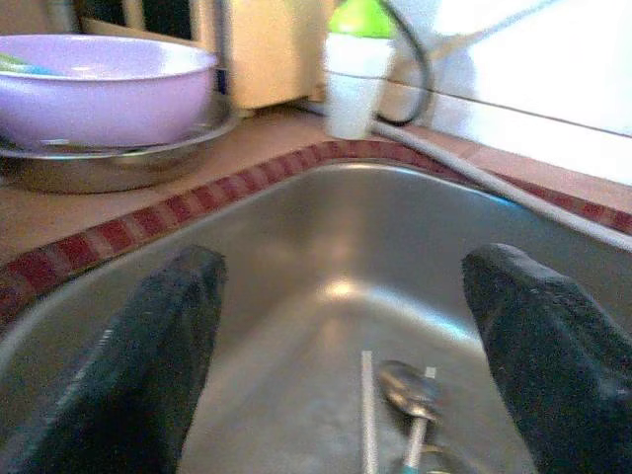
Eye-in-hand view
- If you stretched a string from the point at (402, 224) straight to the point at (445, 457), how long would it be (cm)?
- ~17.8 centimeters
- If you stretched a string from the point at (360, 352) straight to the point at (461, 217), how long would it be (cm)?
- ~14.0 centimeters
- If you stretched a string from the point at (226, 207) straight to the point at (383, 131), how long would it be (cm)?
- ~17.1 centimeters
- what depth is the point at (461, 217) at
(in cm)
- ~31.6 centimeters
